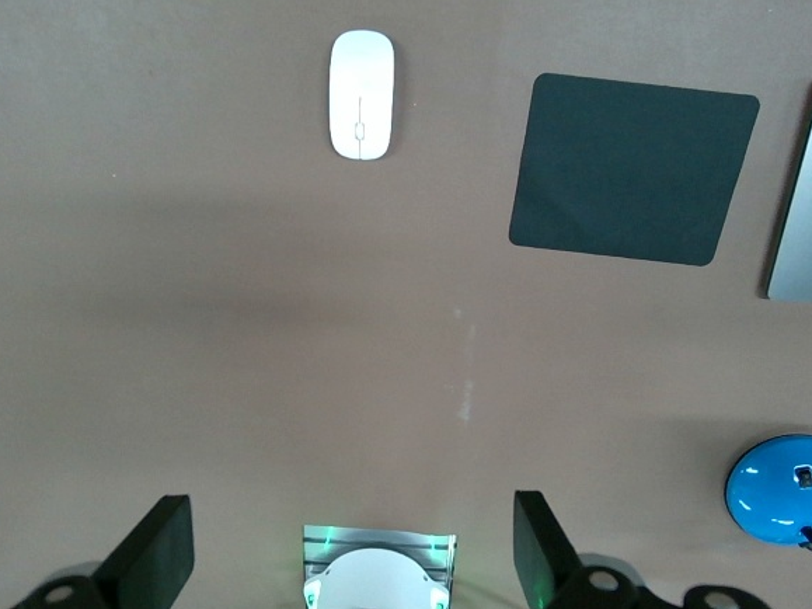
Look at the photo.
How far should the fingers shift up or down, in the wrist frame, to be in line with the small white oval mouse in mm? Format: JSON Count up as positive.
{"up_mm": 242}

What is the depth gap between the gripper fingertips and the small white oval mouse, along the approach direction only in mm? Format: JSON
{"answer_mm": 340}

